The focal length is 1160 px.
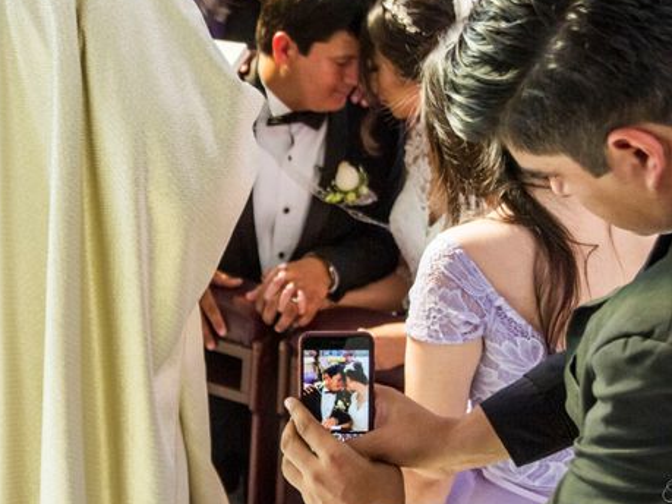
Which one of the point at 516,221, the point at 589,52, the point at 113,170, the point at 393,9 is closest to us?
the point at 589,52

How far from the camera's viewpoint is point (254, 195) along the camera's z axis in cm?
230

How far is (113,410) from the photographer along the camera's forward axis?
149 centimetres

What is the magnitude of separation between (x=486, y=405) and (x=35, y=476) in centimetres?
59

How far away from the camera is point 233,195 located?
56.2 inches

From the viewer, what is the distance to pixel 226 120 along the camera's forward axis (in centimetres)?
140

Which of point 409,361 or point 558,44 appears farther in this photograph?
point 409,361

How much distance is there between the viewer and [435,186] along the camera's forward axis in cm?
184

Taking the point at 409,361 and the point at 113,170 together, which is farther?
the point at 409,361

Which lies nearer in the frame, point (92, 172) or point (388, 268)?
point (92, 172)

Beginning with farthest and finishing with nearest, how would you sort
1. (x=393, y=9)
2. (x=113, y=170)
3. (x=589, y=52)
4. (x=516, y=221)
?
1. (x=393, y=9)
2. (x=516, y=221)
3. (x=113, y=170)
4. (x=589, y=52)

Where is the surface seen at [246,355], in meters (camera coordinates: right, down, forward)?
(-0.15, 0.18, 1.99)

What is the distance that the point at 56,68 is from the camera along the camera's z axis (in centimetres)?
129

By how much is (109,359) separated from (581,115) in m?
0.71

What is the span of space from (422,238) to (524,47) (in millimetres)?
1196

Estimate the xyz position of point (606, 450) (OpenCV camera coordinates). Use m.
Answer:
(0.23, 0.17, 1.00)

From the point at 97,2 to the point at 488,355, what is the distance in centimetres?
76

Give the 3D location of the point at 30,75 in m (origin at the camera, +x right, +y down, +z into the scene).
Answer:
(-0.35, -0.20, 1.33)

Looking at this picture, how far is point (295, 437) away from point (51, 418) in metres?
0.30

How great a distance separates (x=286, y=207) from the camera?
7.57ft

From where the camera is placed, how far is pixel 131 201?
136 centimetres

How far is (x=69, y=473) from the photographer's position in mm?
1436

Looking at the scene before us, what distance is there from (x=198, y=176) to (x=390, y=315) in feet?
2.51
